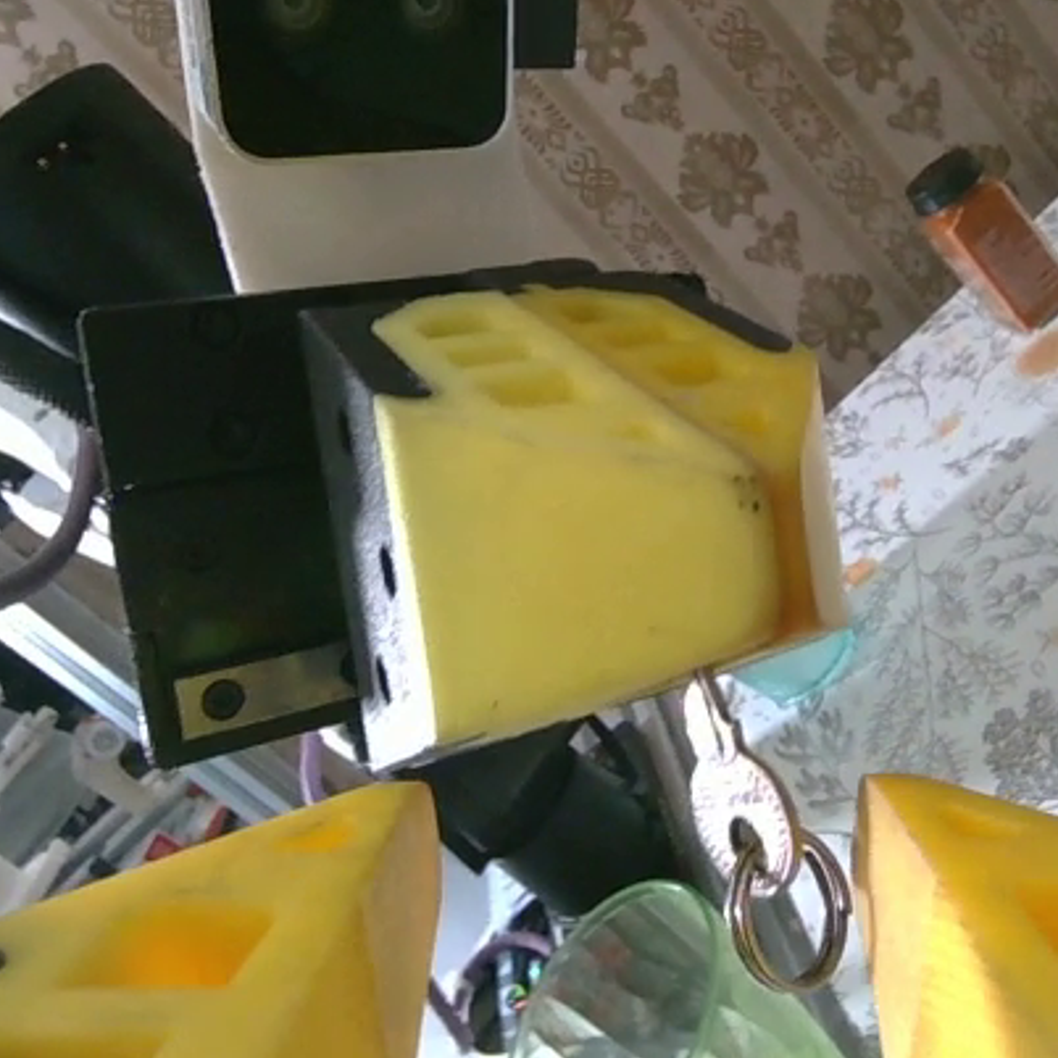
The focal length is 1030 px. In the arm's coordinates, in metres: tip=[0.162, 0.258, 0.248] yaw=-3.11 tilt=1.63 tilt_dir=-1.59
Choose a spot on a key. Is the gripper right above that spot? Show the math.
Key: pixel (727, 798)
Spot straight below the gripper: (647, 827)
Error right in the image ≈ 0.003 m
Error up in the image ≈ 0.008 m
Image right, in the arm's axes = (cos(yaw), sin(yaw)) = (cos(-3.11), sin(-3.11)) = (-1.000, -0.032)
Image up, in the arm's axes = (-sin(yaw), cos(yaw)) = (0.032, -1.000)
Move = error right * image right + error up * image up = 0.003 * (-1.000, -0.032) + 0.008 * (0.032, -1.000) = (-0.003, -0.008) m
Goal = tip + move = (0.162, 0.258) + (-0.003, -0.008) = (0.159, 0.250) m
Length of the move = sqrt((-0.003)^2 + (-0.008)^2) = 0.009 m
Lined up (within 0.02 m)? 0.009 < 0.02, so yes
